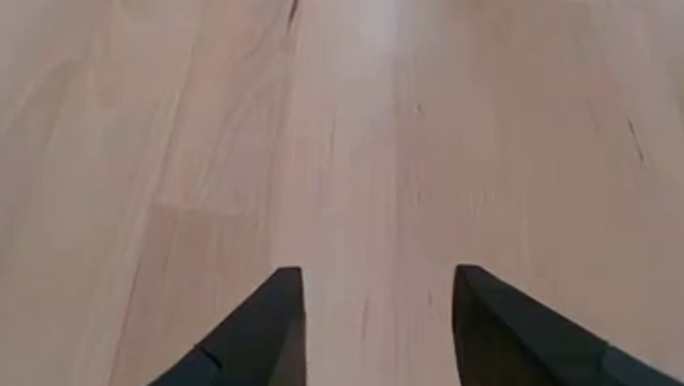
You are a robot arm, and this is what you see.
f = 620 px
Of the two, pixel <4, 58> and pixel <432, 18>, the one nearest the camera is pixel <4, 58>.
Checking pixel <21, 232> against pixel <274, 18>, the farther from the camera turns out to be pixel <274, 18>.
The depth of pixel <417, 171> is 10 in.
